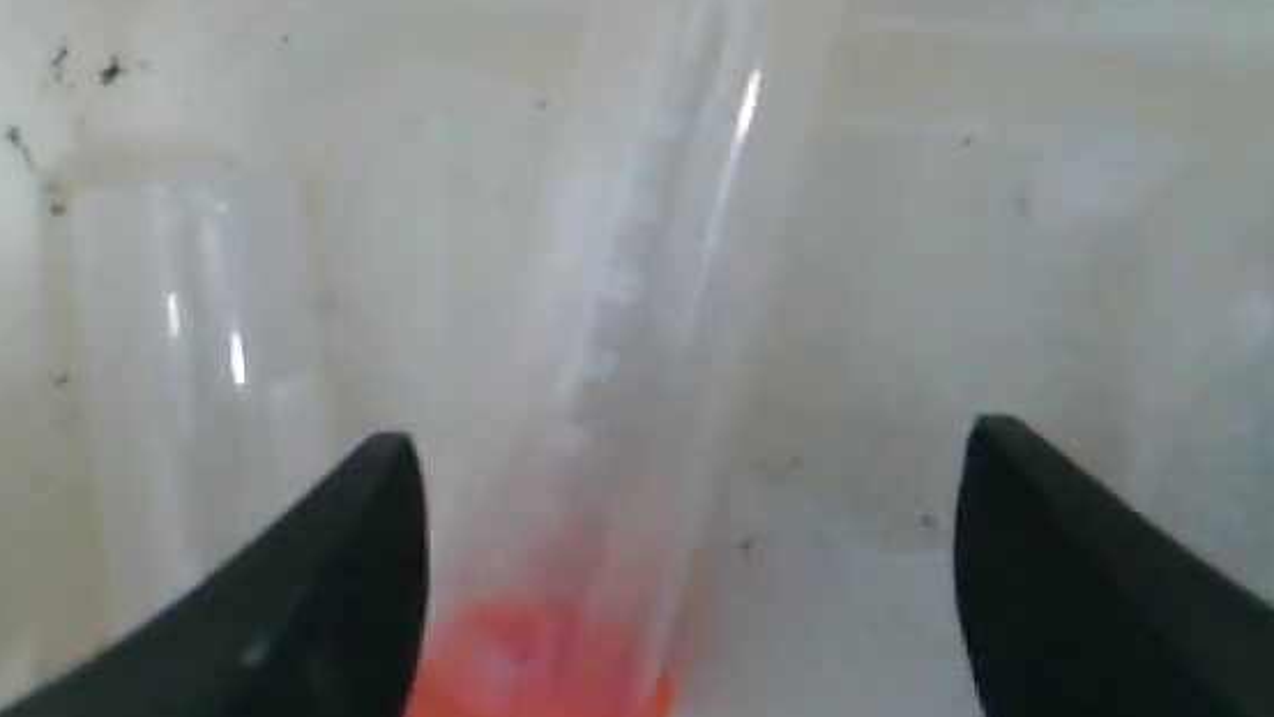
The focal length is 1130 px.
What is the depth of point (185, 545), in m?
0.158
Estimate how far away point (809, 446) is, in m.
0.144
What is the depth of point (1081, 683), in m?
0.090
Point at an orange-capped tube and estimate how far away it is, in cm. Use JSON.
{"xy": [567, 547], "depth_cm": 14.5}
